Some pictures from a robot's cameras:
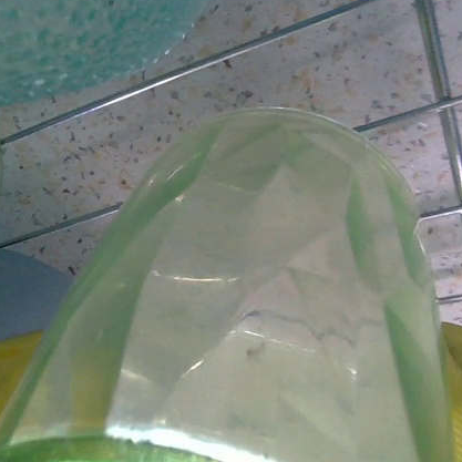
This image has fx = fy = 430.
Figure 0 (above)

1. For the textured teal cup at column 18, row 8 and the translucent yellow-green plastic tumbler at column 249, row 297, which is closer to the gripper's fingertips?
the translucent yellow-green plastic tumbler
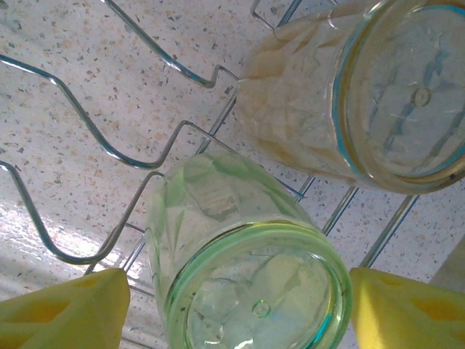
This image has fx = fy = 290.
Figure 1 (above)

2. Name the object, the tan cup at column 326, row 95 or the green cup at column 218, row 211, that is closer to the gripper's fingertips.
the green cup
